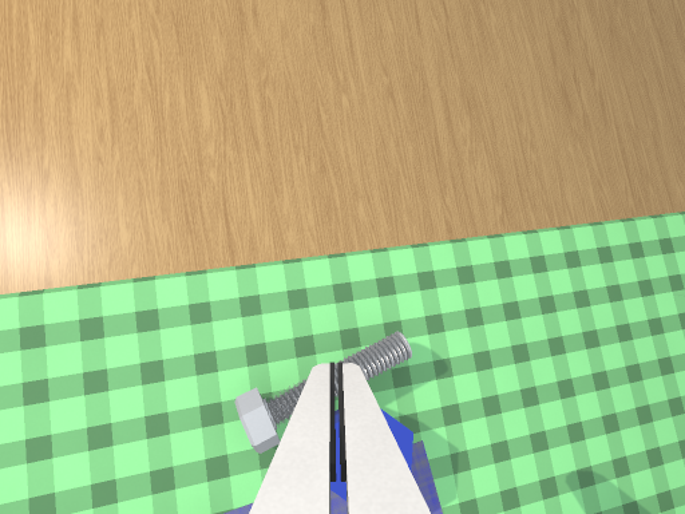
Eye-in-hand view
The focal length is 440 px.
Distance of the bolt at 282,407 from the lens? 155 mm.
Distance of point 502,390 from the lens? 190 mm.
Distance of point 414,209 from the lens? 1029 mm.
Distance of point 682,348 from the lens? 214 mm.
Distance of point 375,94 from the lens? 1059 mm.
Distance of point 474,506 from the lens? 179 mm.
